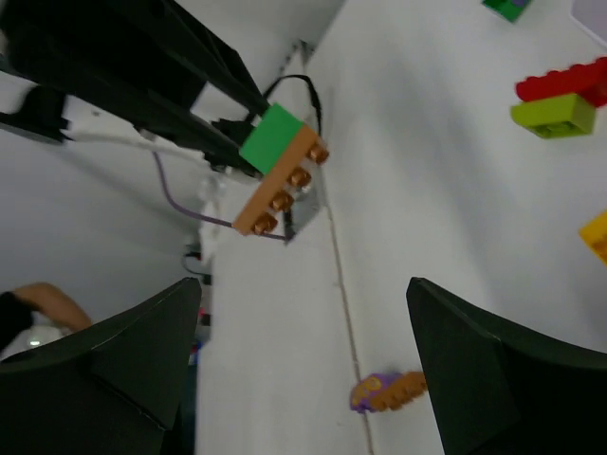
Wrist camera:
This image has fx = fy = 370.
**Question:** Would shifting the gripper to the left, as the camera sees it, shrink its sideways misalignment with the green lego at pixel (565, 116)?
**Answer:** no

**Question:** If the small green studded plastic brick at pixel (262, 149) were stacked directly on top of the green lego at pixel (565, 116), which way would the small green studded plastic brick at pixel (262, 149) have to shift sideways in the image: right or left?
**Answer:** right

